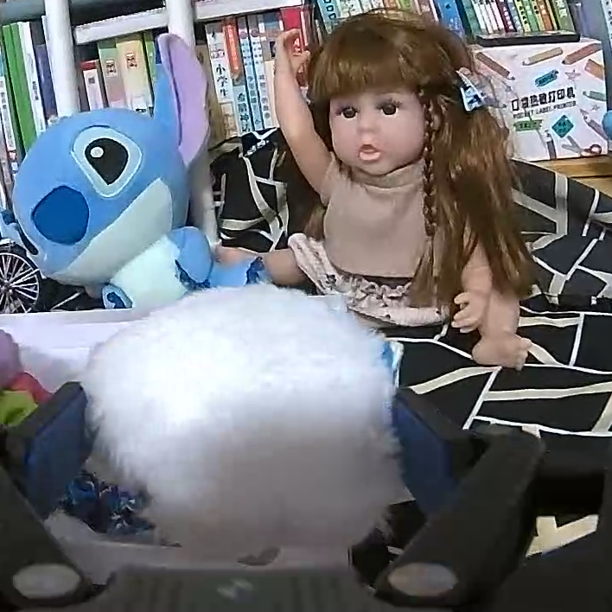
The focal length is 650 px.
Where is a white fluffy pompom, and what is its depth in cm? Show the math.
Position in the image: (242, 405)
Opposite edges: (96, 437), (389, 407)
Apparent size = sqrt((389 - 96)^2 + (437 - 407)^2) = 295 px
Actual size: about 5.9 cm
Distance from the camera = focal length * actual size / apparent size = 650 * 5.9 / 295 = 13.0 cm
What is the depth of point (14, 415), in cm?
32.8
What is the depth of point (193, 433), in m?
0.119
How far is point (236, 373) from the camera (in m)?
0.125
